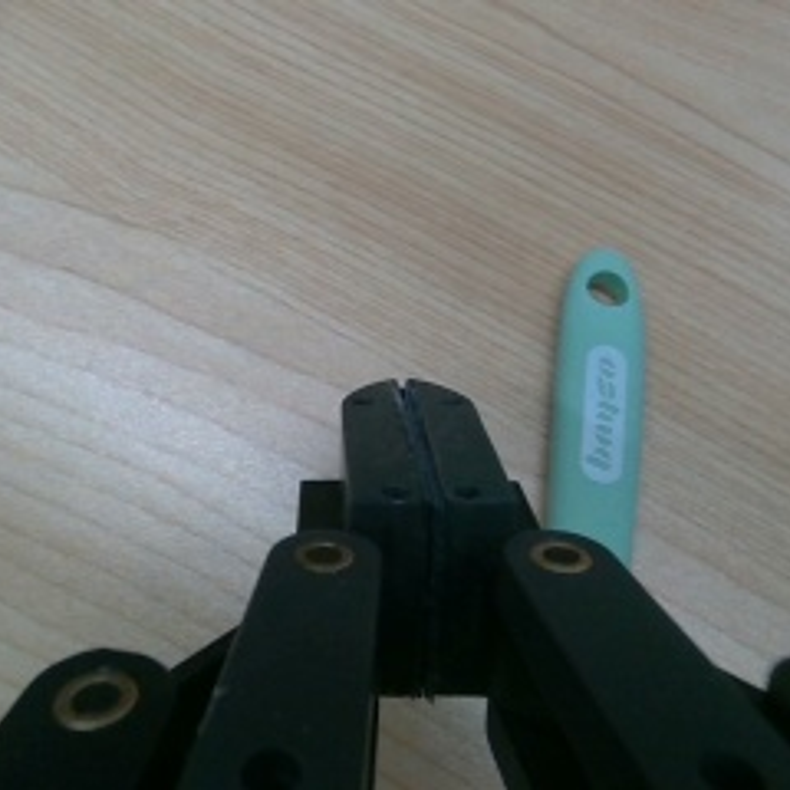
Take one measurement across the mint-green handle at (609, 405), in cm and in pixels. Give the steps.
Actual size ≈ 1.5 cm
Edge pixels: (550, 402), (642, 408)
Size in the image = sqrt((642 - 550)^2 + (408 - 402)^2) = 92 px
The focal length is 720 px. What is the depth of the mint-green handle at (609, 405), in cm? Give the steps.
Depth = focal length * actual size / size in the image = 720 * 1.5 / 92 = 11.7 cm
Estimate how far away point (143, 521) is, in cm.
12.0
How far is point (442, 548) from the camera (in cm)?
7.5
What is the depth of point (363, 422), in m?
0.09
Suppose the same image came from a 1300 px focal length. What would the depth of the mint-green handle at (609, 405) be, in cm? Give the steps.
Depth = focal length * actual size / size in the image = 1300 * 1.5 / 92 = 21.2 cm
